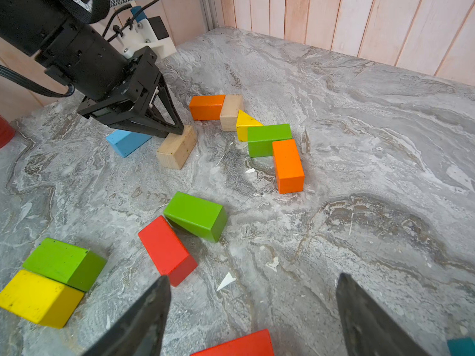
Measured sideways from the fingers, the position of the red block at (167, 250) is 8.5 centimetres left.
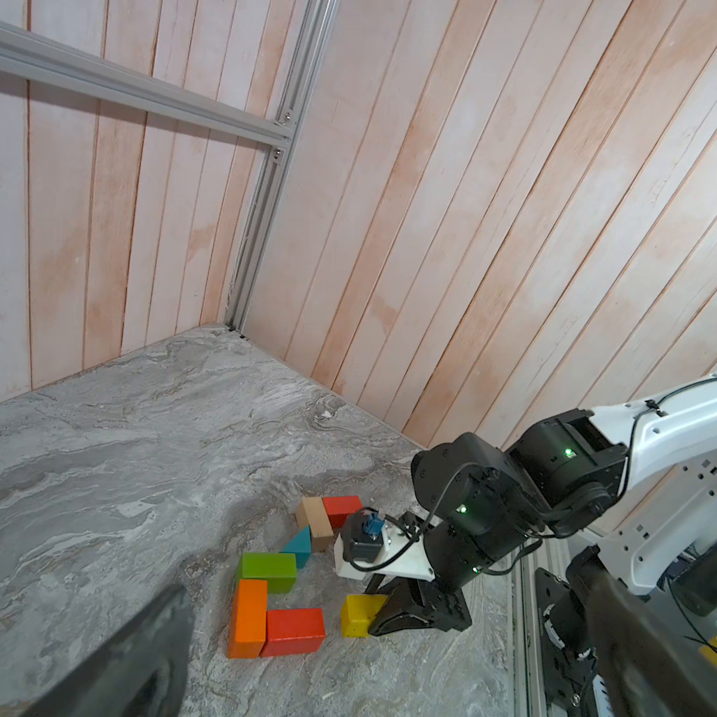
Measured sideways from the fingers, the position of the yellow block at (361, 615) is 2.9 centimetres left.
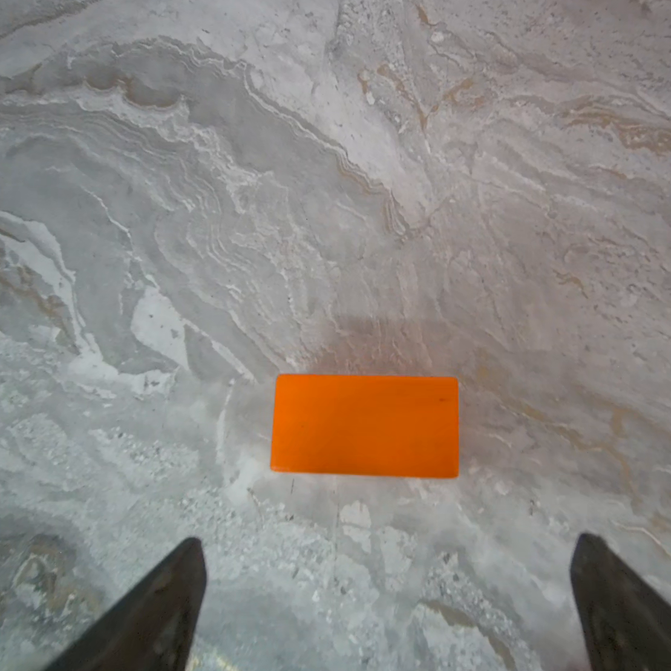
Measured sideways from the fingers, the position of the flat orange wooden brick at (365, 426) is 0.9 centimetres left.
